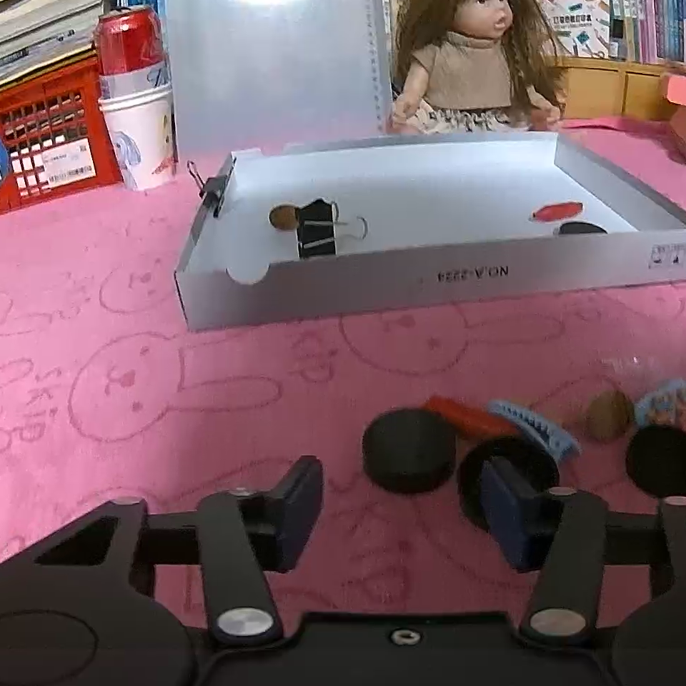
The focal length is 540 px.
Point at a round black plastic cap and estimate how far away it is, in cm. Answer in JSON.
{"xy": [409, 444], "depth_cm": 18.6}
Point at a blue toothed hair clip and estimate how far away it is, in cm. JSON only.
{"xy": [537, 429], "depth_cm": 18.8}
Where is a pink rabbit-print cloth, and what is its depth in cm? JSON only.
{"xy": [33, 376], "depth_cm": 23.1}
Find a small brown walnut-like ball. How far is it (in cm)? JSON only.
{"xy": [612, 412], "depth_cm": 19.1}
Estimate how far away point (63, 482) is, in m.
0.178
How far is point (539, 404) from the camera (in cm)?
21.7
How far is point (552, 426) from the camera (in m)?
0.188
